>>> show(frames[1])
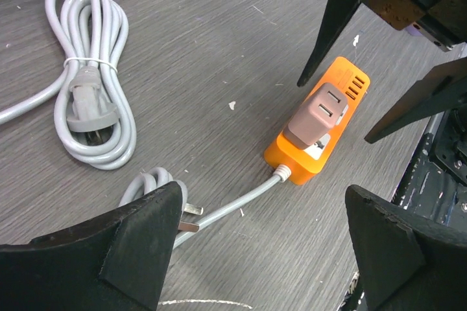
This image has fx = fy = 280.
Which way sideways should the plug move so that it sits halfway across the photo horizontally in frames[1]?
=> right
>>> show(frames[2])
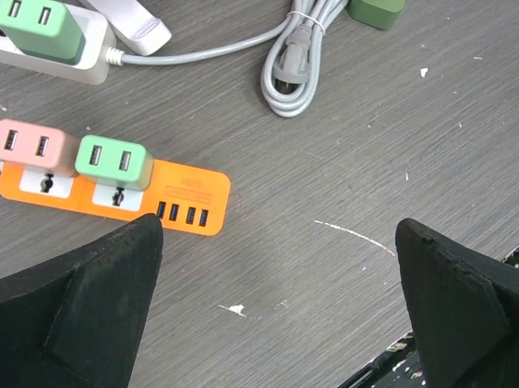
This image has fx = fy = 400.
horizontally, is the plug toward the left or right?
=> left
